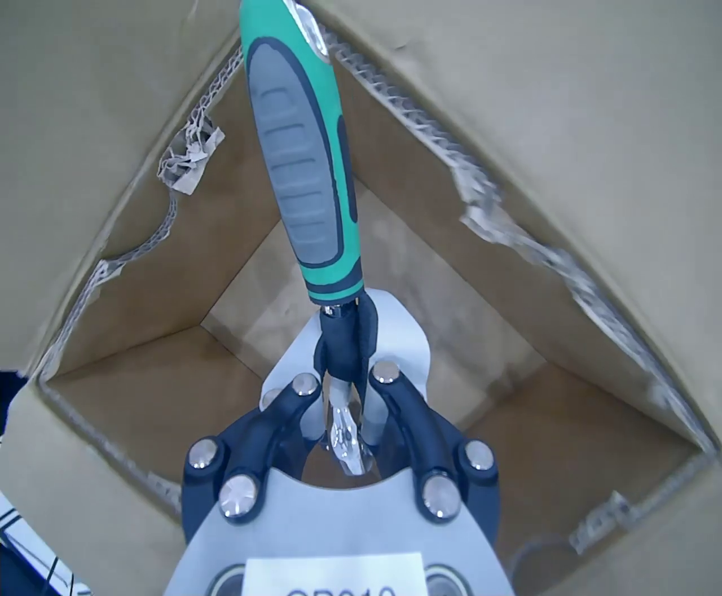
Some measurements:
**What's nearer the camera in this picture, the point at x=135, y=335 or the point at x=91, y=505?**
The point at x=91, y=505, I think.

**Along the viewing direction, how far away is the point at x=253, y=281?**
It's 28.1 cm away.

**Work out whether the point at x=118, y=490 or the point at x=397, y=43 is the more distant one.**
The point at x=118, y=490 is the farther one.

**Of the point at x=483, y=420 and the point at x=79, y=570, is the latter farther from the camera?**
no

**Please estimate how far the point at x=135, y=335 lies from the point at x=397, y=43.**
Somewhere around 24.0 cm.

